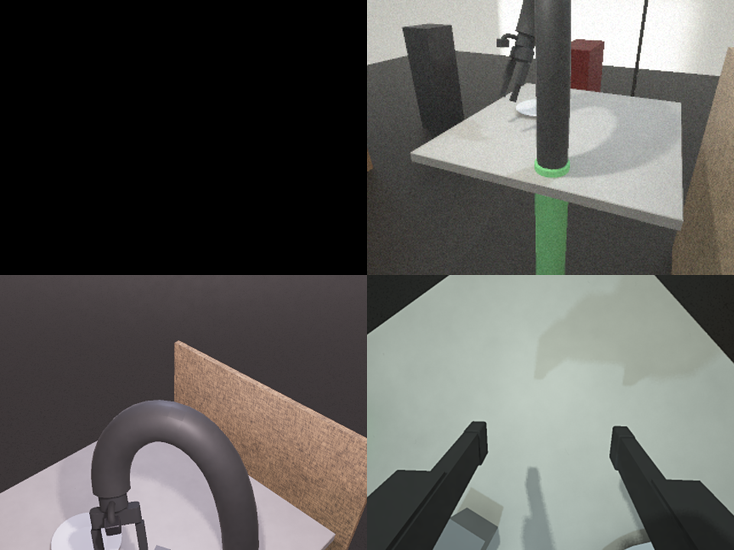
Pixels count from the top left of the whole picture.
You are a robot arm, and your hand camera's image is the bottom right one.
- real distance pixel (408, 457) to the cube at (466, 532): 10.9 centimeters
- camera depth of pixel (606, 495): 24.1 centimeters
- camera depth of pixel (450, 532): 21.3 centimeters
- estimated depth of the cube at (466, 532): 21.2 centimeters
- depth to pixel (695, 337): 25.2 centimeters
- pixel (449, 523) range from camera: 21.4 centimeters
